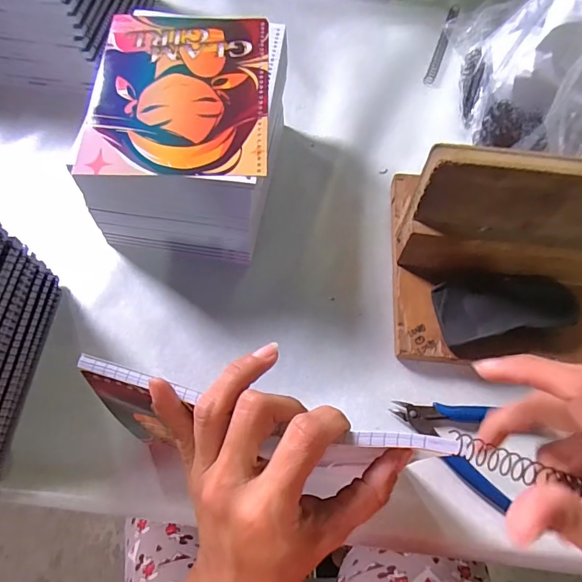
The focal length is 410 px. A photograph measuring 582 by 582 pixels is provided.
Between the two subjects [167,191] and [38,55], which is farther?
[38,55]

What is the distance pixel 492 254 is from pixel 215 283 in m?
0.25

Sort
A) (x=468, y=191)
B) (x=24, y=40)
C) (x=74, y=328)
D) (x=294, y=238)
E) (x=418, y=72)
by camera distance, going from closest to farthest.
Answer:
(x=468, y=191) → (x=74, y=328) → (x=294, y=238) → (x=24, y=40) → (x=418, y=72)

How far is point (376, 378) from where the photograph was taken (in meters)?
0.35

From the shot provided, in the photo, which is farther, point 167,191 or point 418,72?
point 418,72

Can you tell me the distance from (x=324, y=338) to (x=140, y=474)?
0.19 meters

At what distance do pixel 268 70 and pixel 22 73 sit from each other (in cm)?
32.7

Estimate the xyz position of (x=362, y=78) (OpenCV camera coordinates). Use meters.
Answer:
(0.090, -0.267, 0.537)

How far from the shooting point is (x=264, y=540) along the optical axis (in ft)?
0.56

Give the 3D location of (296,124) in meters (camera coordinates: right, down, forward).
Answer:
(0.006, -0.195, 0.499)

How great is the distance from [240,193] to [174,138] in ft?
0.23

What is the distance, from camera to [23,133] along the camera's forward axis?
48.4 centimetres

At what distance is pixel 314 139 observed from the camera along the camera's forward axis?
1.591ft

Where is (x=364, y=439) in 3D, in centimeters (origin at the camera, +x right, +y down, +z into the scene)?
(3.5, 7.2, 19.3)

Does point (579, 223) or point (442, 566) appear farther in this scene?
point (442, 566)

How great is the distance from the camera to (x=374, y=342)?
369 mm

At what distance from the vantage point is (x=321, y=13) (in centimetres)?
59.2

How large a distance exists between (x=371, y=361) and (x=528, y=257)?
0.16 meters

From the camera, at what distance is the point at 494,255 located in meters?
0.35

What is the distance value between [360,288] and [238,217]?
5.24 inches

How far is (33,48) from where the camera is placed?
47.2 centimetres

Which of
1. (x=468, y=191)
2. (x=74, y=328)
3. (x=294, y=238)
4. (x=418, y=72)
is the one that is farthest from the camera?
(x=418, y=72)

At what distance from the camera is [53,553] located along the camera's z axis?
0.95 metres
